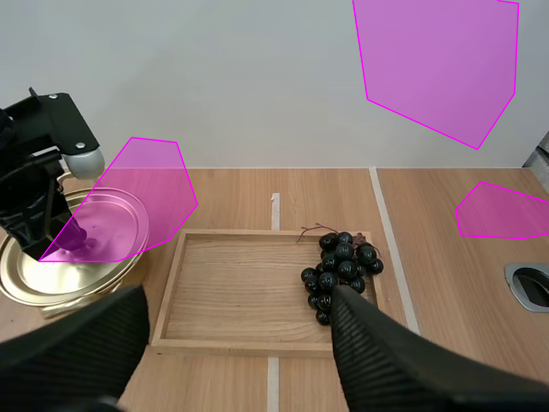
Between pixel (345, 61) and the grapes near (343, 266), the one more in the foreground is the grapes near (343, 266).
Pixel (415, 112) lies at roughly 19 inches from the camera.
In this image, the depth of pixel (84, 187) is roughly 22 inches.
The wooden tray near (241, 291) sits 16 inches from the camera.
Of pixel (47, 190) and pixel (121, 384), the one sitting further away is pixel (47, 190).
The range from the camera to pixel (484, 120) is 20 inches.
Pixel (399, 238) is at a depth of 19 inches.
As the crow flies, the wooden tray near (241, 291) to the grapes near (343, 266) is 5 inches.
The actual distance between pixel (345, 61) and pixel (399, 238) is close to 10 inches.
